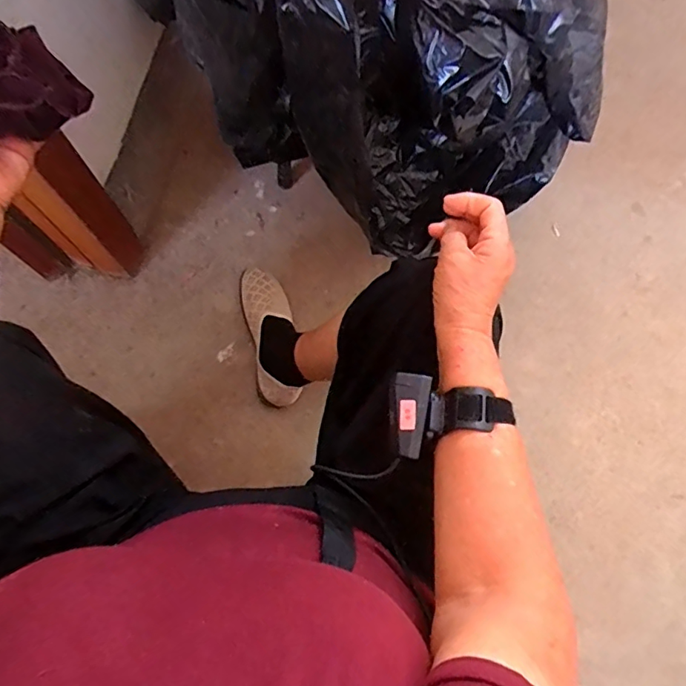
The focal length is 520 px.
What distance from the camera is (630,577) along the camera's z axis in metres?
0.81

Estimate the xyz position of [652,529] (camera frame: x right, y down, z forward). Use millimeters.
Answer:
(519, 314, 833)

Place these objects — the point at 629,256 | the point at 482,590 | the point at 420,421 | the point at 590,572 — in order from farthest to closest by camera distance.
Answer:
the point at 629,256 → the point at 590,572 → the point at 420,421 → the point at 482,590

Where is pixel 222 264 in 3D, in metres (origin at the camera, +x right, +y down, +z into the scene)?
(-0.219, -0.142, 0.971)

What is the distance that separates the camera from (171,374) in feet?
2.94

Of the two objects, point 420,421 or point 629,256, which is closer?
point 420,421

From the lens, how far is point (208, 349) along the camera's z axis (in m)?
0.91

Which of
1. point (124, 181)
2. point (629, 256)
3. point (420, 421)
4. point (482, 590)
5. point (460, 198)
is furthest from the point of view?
point (629, 256)

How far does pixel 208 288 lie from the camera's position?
96.4 cm

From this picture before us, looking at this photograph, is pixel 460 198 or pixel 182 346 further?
pixel 182 346

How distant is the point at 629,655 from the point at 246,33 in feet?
3.40

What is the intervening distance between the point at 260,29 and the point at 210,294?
0.49 m

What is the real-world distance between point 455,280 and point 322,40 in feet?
0.80

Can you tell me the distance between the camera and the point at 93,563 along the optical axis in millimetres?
322

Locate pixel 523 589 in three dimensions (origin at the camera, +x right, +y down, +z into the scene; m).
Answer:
(0.114, 0.156, 0.315)

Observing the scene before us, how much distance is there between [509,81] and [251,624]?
1.900 feet

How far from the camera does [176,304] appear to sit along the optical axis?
954 millimetres

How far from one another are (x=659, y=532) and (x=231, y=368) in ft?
2.55

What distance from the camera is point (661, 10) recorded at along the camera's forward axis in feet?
3.79

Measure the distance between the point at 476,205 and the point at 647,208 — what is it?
762 mm

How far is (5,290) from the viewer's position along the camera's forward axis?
92.3 cm

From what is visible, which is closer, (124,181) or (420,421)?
(420,421)

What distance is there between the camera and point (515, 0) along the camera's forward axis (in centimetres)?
49.9
